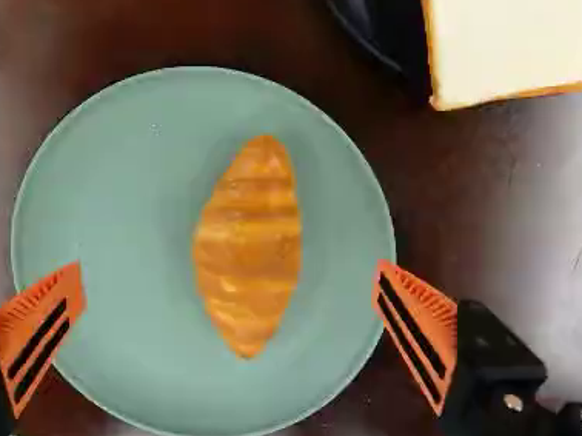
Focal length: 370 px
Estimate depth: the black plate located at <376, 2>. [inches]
8.8 inches.

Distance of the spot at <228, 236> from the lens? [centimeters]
21.2 centimeters.

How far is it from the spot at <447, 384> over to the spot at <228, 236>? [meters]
0.123 meters.

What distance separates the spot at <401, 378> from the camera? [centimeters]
29.1 centimeters.

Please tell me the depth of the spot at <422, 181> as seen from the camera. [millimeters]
261 millimeters.

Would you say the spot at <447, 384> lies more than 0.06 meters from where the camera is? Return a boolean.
True

